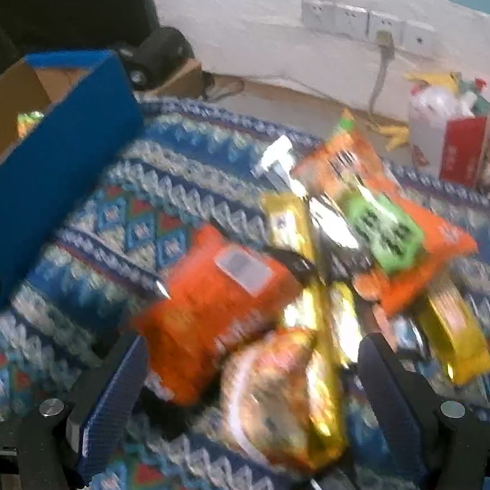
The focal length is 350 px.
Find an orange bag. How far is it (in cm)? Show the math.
Location: (228, 292)
Opposite edges: (154, 372), (256, 252)
Span in pixels = √((256 − 154)² + (372 − 252)²) = 157 px
Actual span ≈ 10.5 cm
Depth = focal length × actual span ÷ span in pixels = 350 × 10.5 ÷ 157 = 23.4 cm
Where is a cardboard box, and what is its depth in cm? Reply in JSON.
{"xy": [19, 189], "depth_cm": 28.3}
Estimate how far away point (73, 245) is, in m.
0.317
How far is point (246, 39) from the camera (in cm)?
88.2
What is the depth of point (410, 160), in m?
0.835
